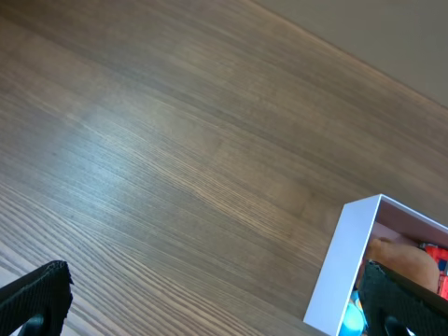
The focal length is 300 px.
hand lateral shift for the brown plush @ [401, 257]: 247 millimetres right
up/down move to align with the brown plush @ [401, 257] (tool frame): 211 millimetres down
